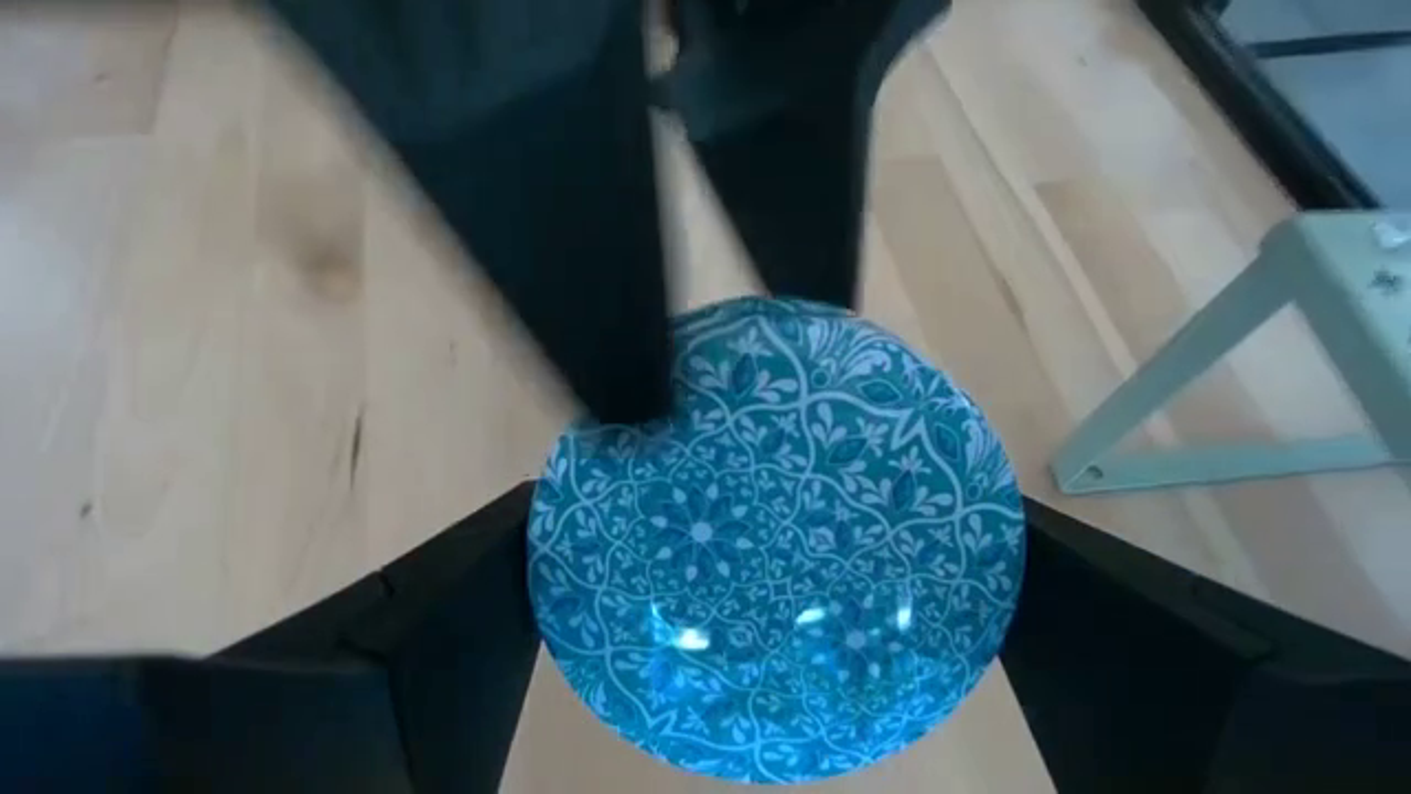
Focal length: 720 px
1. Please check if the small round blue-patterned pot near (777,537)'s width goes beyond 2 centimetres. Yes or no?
Yes
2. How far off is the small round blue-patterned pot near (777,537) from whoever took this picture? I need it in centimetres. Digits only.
8.5
